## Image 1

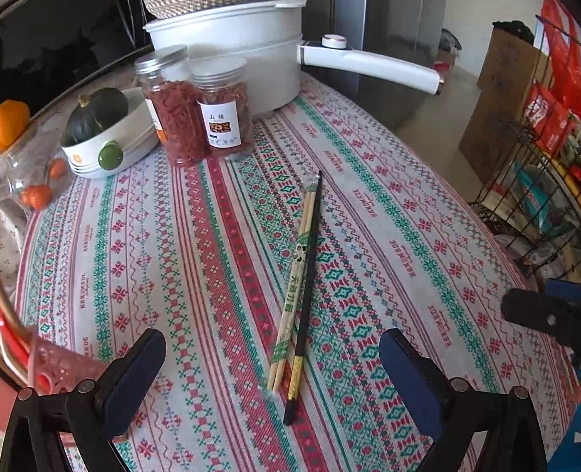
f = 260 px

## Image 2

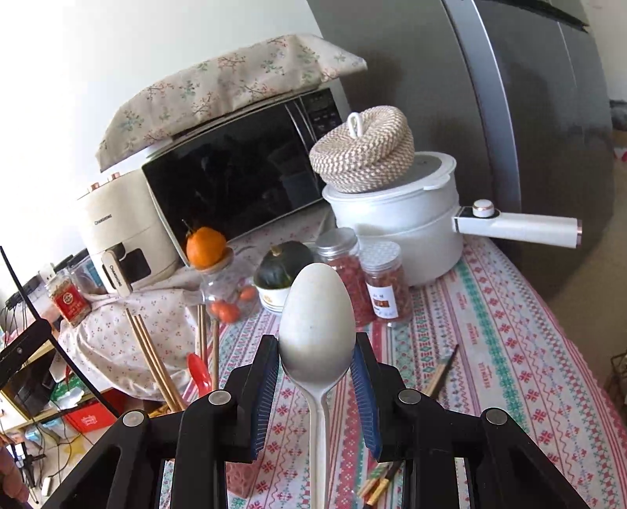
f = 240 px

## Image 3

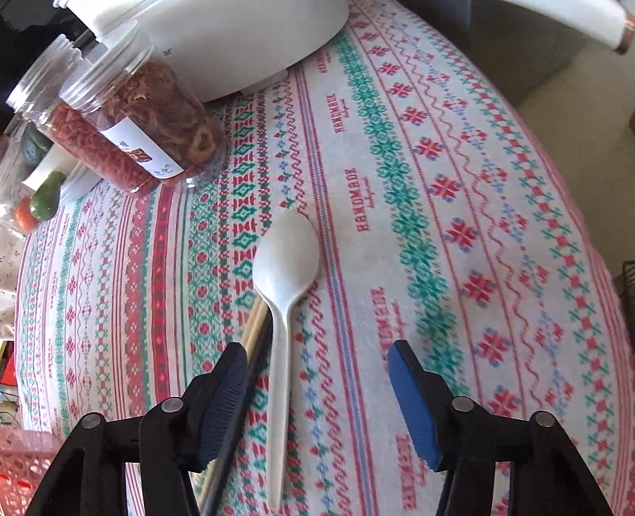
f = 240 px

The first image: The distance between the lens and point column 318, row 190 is 11 inches.
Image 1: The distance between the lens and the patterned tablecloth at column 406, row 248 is 9 inches.
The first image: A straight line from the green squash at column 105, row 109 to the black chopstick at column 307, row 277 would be 13 inches long.
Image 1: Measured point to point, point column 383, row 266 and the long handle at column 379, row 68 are 11 inches apart.
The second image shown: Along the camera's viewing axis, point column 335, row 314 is 4 inches out.
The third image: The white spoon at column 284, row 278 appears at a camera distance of 6 inches.
